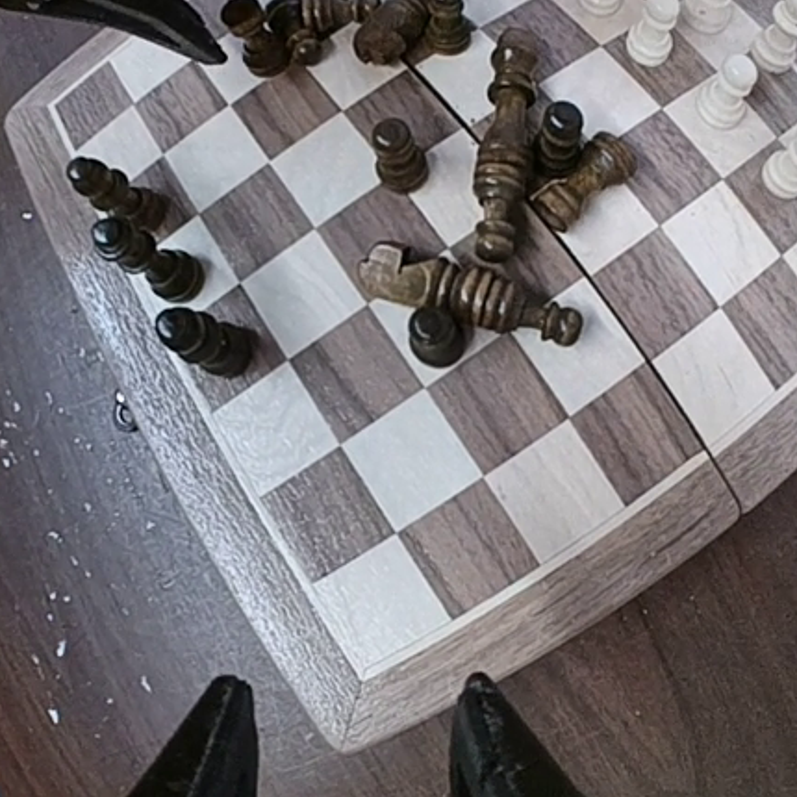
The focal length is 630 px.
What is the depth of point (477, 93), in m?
0.190
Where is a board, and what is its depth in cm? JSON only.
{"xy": [416, 527], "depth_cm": 17.6}
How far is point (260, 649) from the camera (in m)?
0.205
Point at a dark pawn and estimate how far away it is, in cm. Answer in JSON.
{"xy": [210, 343], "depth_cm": 17.0}
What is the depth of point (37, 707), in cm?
22.1
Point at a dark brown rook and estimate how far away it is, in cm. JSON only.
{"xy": [605, 162], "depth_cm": 16.4}
